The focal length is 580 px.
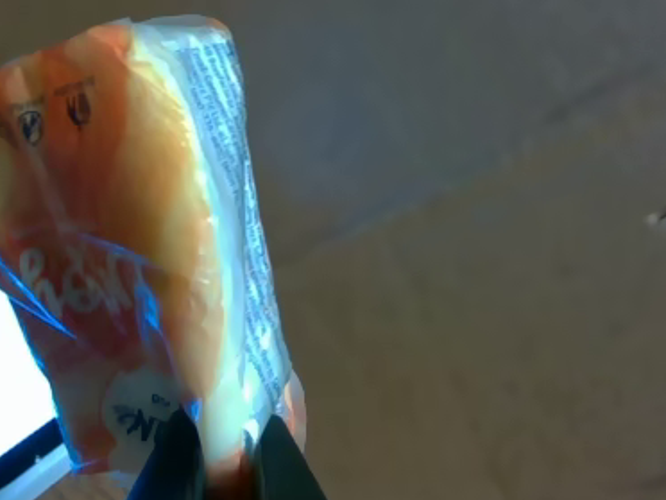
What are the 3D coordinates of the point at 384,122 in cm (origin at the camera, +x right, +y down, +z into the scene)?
(1.7, -4.4, 20.4)

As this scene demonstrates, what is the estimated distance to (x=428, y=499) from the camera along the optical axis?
0.872ft

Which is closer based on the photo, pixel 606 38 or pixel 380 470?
pixel 606 38

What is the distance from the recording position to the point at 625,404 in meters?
0.228

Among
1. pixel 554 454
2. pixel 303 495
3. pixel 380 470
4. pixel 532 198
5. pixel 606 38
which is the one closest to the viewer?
pixel 303 495

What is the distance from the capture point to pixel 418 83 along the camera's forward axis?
0.197m

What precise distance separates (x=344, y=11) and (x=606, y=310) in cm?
13.5

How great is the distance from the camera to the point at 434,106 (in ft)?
0.651

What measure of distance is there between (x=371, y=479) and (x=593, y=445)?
0.091 meters

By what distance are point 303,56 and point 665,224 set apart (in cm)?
12.8

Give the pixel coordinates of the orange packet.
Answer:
(124,215)

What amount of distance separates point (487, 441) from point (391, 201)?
108 millimetres

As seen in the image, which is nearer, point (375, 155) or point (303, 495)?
point (303, 495)

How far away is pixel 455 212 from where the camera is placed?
0.694 ft

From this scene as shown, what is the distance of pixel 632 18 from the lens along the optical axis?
0.178 m

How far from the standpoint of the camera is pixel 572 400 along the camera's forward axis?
0.761ft

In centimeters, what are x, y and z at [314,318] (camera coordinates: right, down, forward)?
(-0.8, 2.8, 24.0)

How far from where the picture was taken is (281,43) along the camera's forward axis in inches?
7.88
